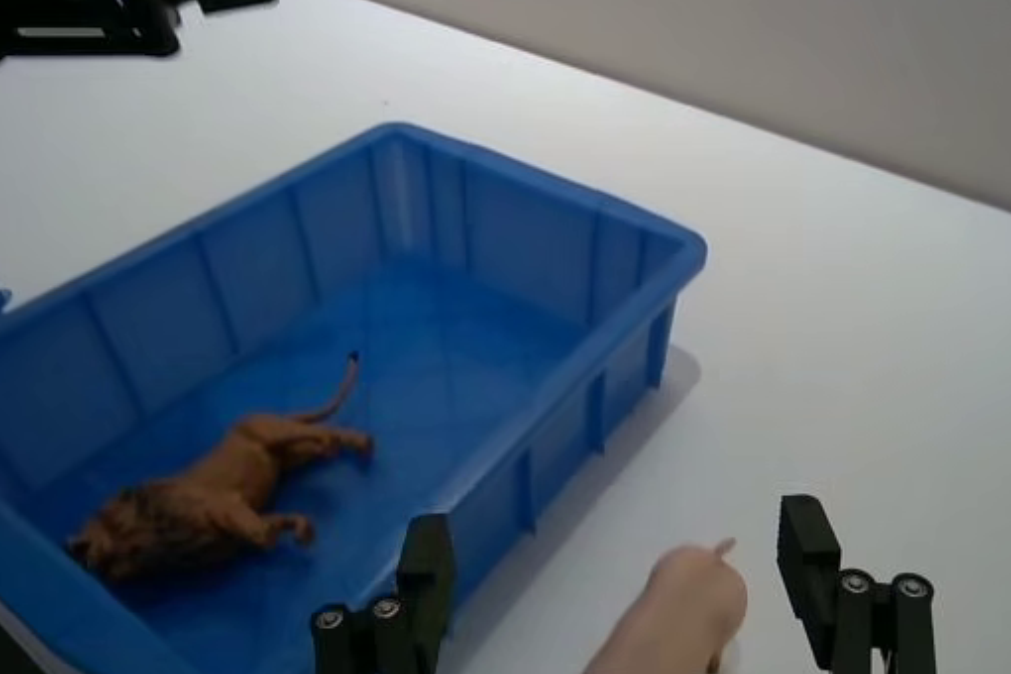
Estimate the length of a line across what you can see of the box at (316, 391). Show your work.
Physical size ≈ 18.0 cm
Opposite edges: (151, 244), (502, 556)
Size in pixels = √((502 - 151)² + (556 - 244)²) = 470 px
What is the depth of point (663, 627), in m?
0.22
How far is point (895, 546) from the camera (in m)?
0.30
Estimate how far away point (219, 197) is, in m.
0.46
